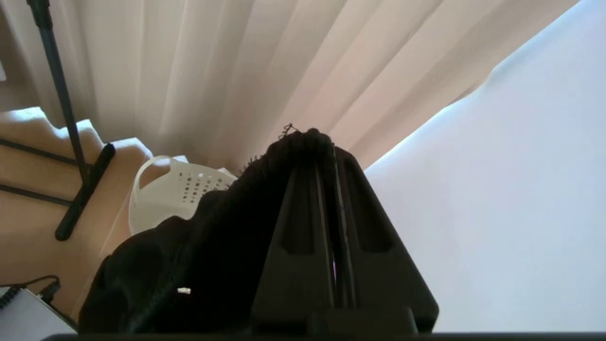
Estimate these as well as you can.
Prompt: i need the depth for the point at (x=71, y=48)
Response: approximately 97.4 cm

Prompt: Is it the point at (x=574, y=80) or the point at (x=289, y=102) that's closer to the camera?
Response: the point at (x=574, y=80)

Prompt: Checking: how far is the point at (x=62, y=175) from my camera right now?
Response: approximately 119.5 cm

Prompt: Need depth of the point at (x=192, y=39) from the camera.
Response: approximately 89.5 cm

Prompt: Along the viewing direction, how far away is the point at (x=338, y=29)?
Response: approximately 81.7 cm

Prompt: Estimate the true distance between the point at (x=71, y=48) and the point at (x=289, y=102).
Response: approximately 71.5 cm

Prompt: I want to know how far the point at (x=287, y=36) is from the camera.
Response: approximately 85.3 cm

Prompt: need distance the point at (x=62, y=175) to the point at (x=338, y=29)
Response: approximately 116.5 cm

